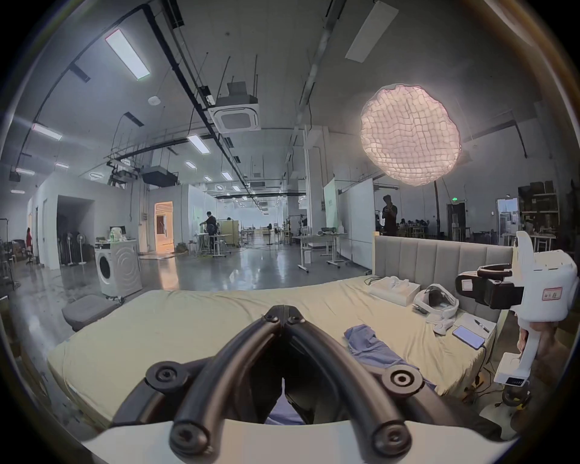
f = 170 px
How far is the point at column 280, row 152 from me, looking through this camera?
Somewhere near 300.9 in.
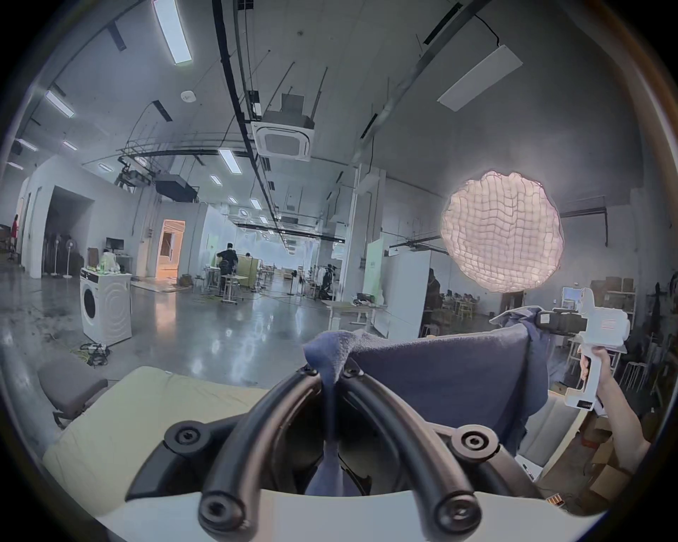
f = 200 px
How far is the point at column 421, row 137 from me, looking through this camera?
Somewhere near 168.5 in.
